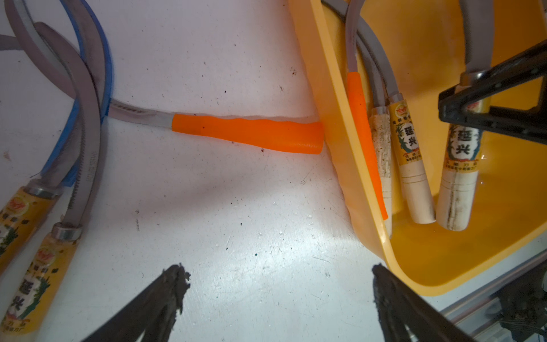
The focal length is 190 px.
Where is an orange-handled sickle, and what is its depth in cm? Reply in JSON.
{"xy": [280, 136], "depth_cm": 19.0}
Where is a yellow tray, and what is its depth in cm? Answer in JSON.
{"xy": [436, 258], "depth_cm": 18.4}
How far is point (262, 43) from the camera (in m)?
0.20
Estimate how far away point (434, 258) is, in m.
0.18
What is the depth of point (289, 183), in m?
0.20
